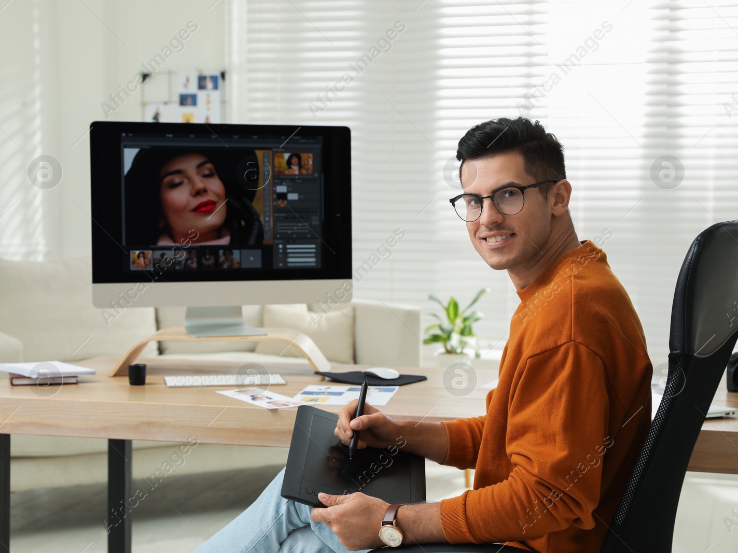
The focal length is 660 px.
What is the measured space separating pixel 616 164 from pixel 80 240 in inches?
121

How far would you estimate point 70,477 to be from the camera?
246 cm

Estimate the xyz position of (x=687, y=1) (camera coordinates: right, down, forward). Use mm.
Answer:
(1662, -1433, 3463)

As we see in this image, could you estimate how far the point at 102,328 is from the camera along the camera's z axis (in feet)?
9.76

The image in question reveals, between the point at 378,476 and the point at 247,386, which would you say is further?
the point at 247,386

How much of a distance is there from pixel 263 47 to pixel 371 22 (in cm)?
65

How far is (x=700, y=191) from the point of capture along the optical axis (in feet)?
11.4

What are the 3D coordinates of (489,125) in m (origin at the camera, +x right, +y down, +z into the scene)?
(0.21, -0.26, 1.15)

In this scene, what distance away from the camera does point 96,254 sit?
1783 mm

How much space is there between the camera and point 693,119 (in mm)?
3480

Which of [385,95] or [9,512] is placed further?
[385,95]

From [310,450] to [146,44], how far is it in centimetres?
333

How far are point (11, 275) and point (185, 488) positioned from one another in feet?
3.98

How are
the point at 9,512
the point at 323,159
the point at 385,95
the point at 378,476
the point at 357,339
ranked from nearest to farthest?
the point at 378,476 → the point at 9,512 → the point at 323,159 → the point at 357,339 → the point at 385,95

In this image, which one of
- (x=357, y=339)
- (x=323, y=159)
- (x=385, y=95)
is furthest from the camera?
(x=385, y=95)

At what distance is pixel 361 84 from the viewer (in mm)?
3789

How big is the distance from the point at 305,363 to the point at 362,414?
0.78 meters

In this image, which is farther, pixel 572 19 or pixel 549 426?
pixel 572 19

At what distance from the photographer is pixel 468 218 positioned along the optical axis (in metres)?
1.20

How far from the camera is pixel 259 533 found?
1263 millimetres

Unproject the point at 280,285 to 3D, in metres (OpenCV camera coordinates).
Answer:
(-0.25, 0.03, 1.88)

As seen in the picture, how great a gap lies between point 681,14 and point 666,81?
0.35 meters

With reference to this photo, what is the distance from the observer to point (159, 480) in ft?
9.42
